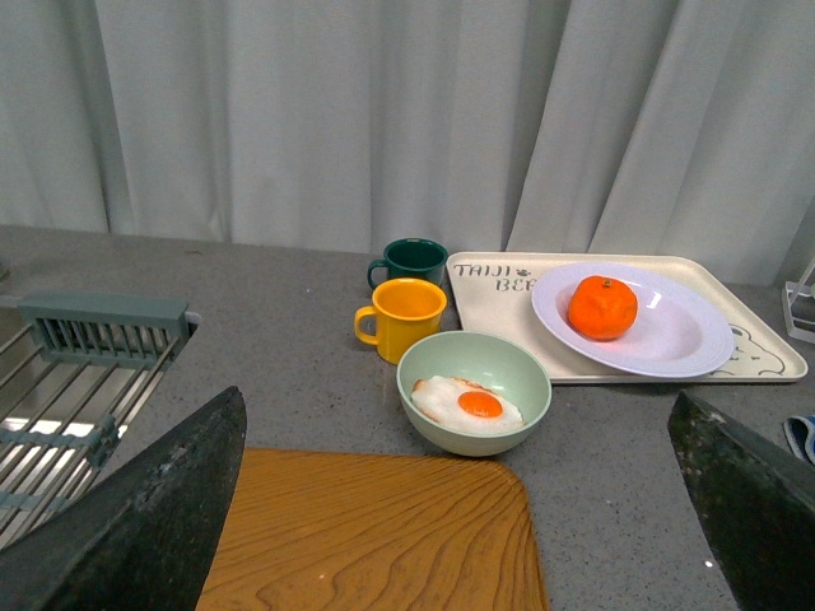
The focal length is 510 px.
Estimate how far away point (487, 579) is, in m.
0.35
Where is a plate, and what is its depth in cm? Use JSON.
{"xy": [688, 339], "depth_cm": 60.6}
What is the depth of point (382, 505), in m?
0.39
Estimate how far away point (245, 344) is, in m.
0.57
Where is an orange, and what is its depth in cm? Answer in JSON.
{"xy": [601, 307], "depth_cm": 56.7}
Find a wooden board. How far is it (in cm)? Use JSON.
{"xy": [368, 535], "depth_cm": 36.8}
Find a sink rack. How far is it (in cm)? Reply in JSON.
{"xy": [77, 368], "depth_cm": 61.2}
